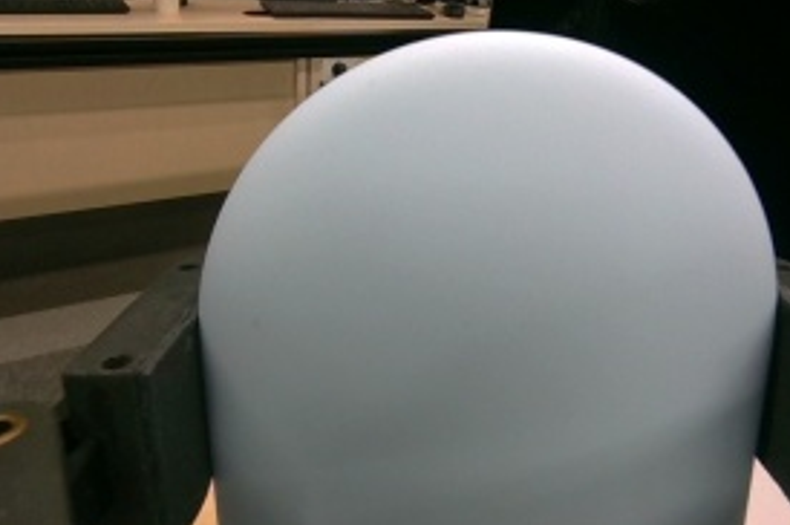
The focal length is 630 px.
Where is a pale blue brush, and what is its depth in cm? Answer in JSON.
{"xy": [485, 327], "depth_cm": 7.0}
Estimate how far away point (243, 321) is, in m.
0.075
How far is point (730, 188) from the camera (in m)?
0.079
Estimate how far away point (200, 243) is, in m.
2.041
